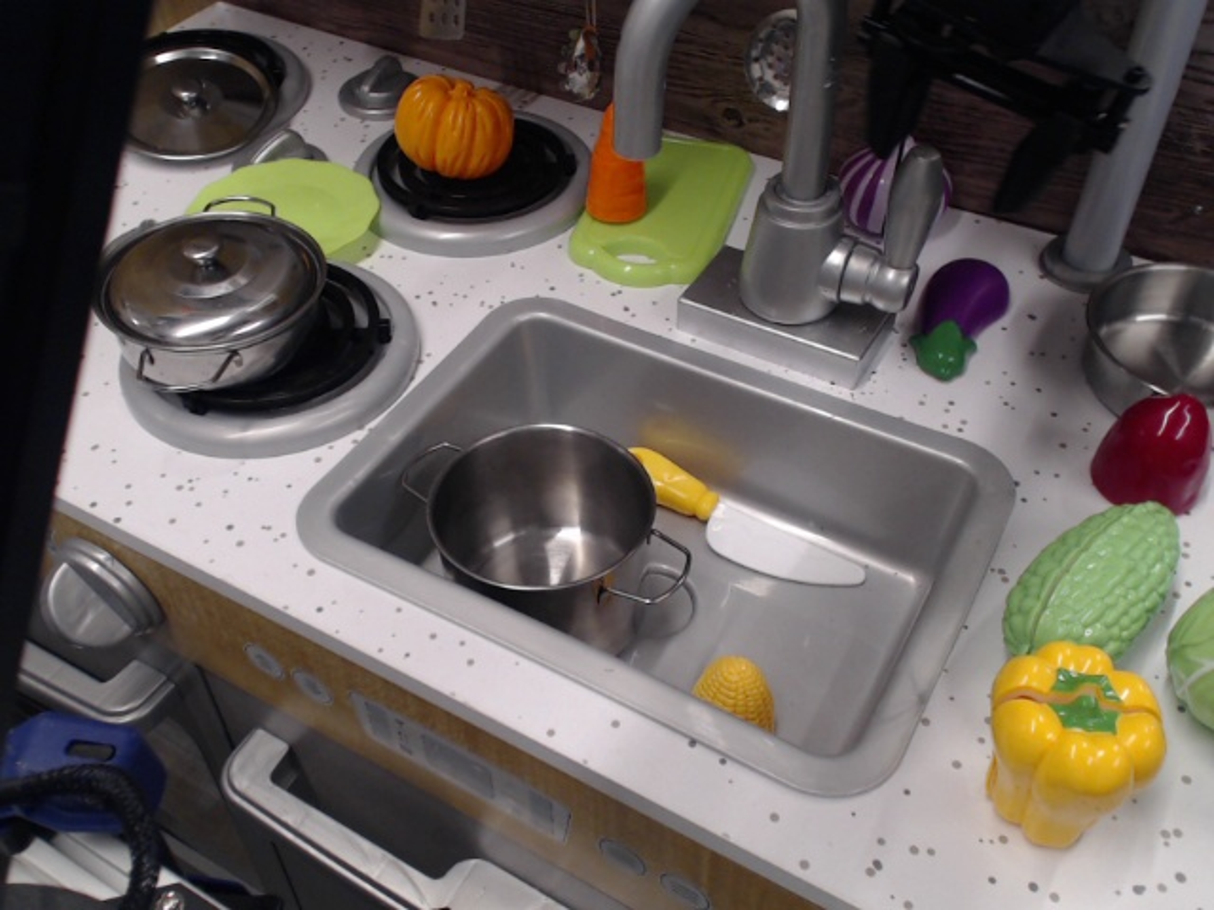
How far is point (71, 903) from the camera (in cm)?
27.0
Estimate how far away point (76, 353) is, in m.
0.159
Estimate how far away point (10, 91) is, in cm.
13.4
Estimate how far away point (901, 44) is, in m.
0.418
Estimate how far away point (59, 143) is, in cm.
14.2
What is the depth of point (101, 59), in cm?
14.0
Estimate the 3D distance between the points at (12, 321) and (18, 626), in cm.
5.2
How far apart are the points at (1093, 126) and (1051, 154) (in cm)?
1.6
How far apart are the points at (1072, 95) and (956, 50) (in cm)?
4.7
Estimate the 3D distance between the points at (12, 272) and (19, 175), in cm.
1.3
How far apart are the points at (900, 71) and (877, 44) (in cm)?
1.3
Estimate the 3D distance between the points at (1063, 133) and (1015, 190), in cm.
3.2
